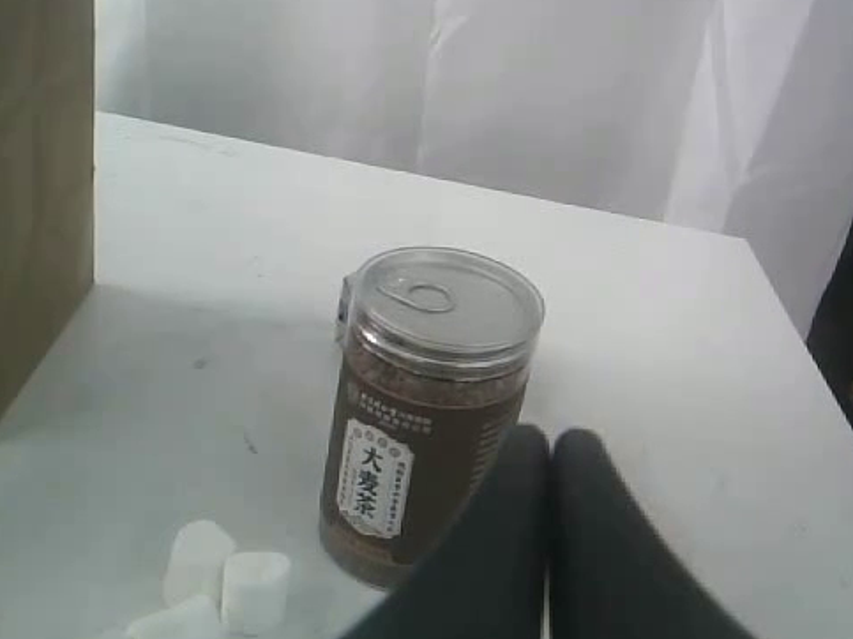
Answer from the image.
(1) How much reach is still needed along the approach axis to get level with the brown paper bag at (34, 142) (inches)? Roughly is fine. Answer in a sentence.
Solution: The approach-axis offset between the TCP and the brown paper bag at (34, 142) is 11 in.
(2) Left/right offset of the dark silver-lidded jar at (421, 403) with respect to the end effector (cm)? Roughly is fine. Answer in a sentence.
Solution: To be in line with the dark silver-lidded jar at (421, 403), the fingertips should slide 4 cm left.
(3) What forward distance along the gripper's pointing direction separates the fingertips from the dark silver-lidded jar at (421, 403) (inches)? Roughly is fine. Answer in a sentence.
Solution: The approach depth from the fingertips to the dark silver-lidded jar at (421, 403) is about 7 in.
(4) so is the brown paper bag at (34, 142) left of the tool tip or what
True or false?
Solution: True
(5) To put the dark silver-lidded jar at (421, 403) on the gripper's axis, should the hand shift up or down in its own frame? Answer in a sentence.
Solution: To aim directly at the dark silver-lidded jar at (421, 403), the end effector must shift, in its own frame, down.
